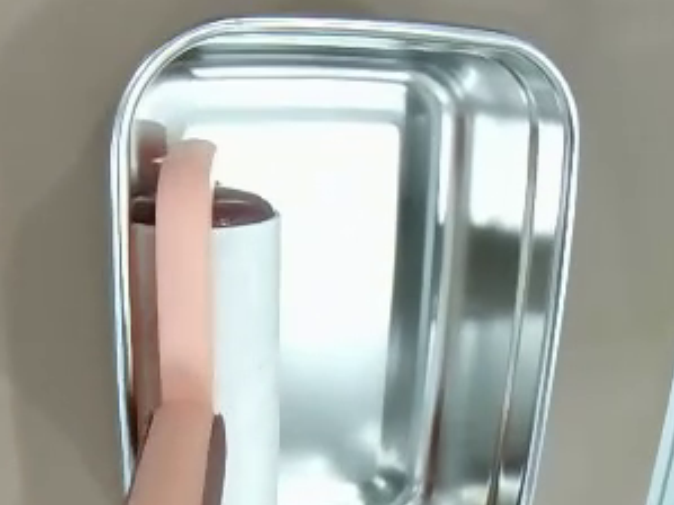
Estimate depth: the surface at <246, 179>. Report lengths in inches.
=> 9.7 in
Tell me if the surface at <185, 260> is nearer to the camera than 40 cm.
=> yes
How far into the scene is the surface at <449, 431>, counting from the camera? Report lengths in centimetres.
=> 28.3 cm
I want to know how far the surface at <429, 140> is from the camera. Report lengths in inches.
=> 10.5 in
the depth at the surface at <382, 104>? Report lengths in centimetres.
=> 25.6 cm
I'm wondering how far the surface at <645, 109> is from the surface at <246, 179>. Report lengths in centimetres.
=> 16.2 cm
